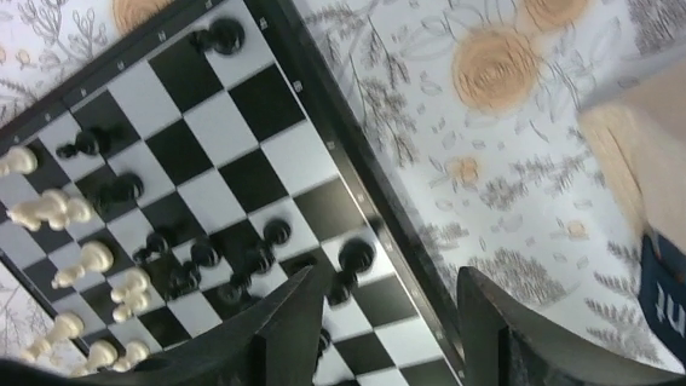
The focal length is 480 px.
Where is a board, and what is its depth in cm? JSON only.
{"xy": [240, 140], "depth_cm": 24.8}
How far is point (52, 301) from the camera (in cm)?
33.8
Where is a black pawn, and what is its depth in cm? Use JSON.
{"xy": [224, 38], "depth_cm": 21.7}
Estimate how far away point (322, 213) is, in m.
0.26
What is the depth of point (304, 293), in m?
0.12
